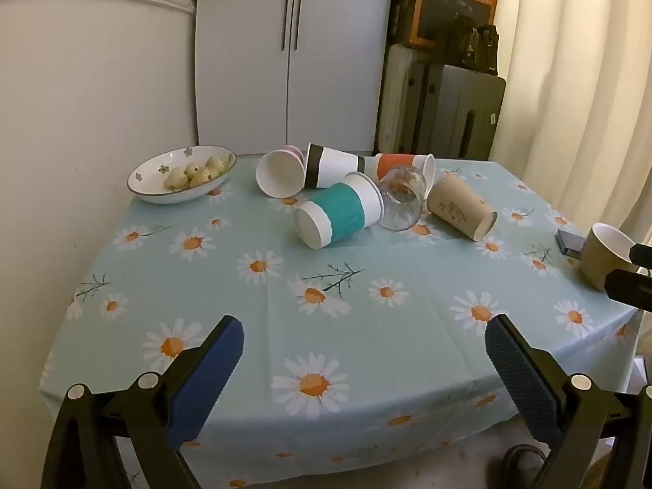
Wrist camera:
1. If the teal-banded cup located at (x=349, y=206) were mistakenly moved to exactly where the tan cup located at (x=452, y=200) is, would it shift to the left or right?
Right.
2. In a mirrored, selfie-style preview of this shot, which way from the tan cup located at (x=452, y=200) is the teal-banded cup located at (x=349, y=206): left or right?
Right.
